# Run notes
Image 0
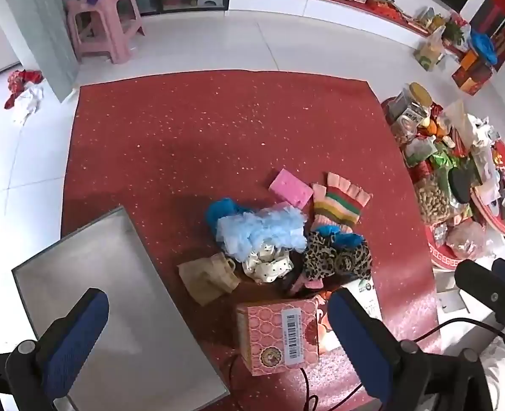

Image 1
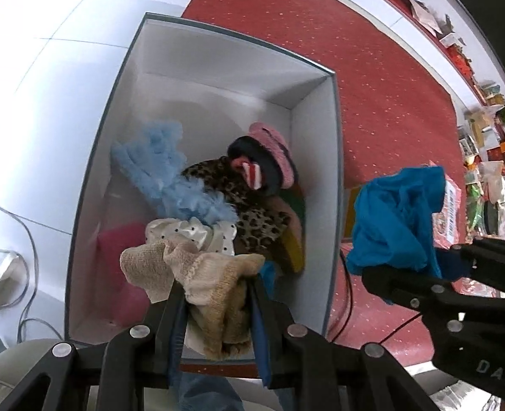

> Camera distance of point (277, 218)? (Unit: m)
0.243 m.
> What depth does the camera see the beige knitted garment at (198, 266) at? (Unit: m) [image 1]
0.098 m.
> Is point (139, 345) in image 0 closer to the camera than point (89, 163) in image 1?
Nope.
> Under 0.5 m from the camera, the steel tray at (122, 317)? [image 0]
Yep.
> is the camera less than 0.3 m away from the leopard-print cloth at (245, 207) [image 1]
Yep.
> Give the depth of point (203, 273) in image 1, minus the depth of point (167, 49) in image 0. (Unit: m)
-1.177 m.
